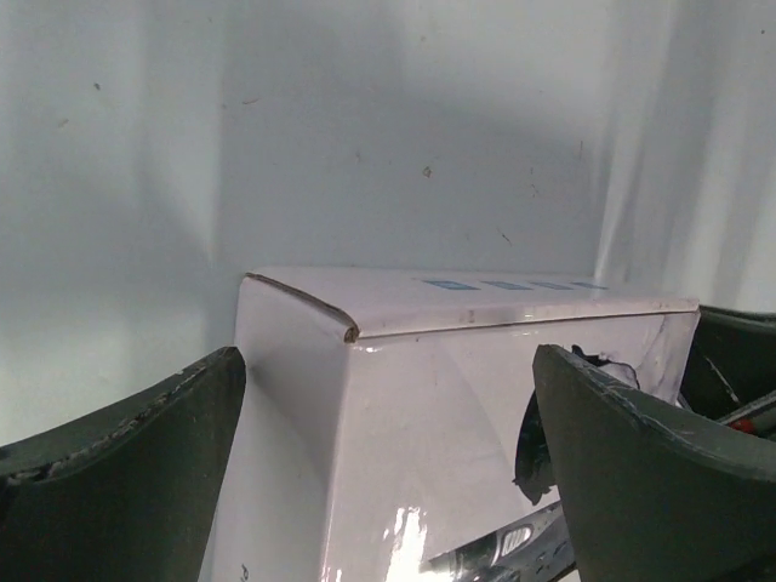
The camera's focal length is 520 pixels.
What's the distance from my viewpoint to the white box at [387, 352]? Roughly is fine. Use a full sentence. From the viewpoint of this photo, the white box at [387, 352] is 125 mm away.
